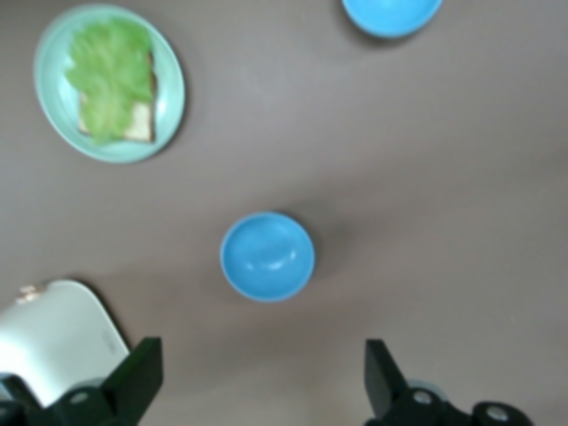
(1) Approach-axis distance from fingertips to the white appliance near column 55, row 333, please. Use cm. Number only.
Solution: 28.7
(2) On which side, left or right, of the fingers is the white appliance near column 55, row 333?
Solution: left
